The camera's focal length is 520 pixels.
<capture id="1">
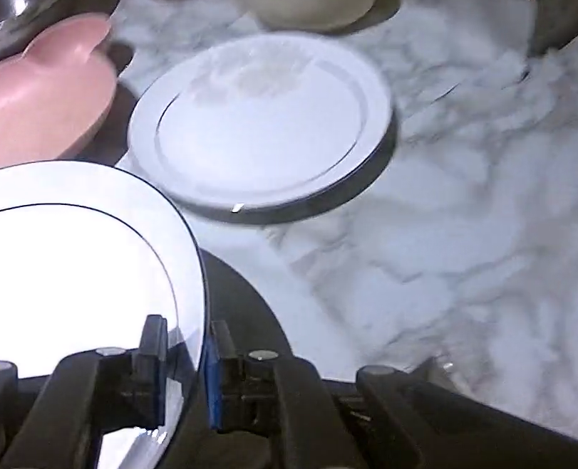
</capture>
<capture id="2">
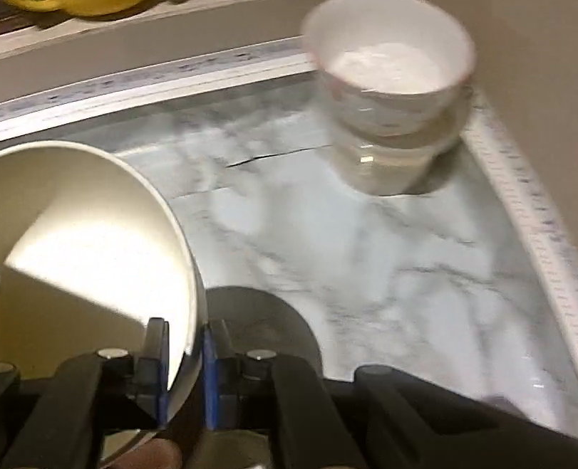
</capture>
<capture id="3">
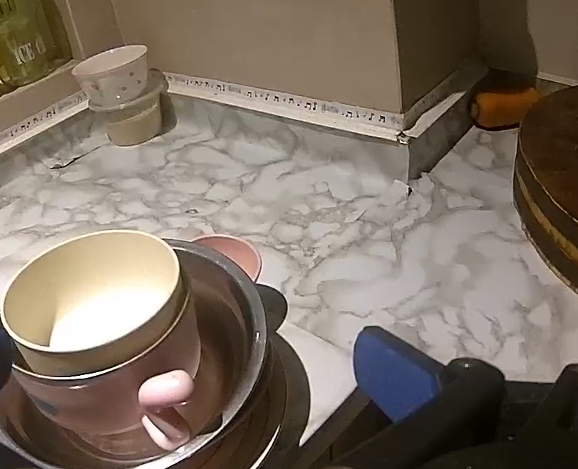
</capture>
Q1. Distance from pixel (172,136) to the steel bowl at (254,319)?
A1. My estimate is 19.0 inches.

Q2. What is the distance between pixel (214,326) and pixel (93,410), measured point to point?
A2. 4.1 inches

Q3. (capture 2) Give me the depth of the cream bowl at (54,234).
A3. Estimated at 7.3 inches.

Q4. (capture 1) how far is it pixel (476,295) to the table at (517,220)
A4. ~2.0 inches

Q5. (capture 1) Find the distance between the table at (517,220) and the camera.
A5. About 10.0 inches from the camera.

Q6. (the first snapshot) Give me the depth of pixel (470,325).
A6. That's 8.8 inches.

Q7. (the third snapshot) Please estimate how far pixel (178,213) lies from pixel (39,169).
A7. roughly 11.3 inches

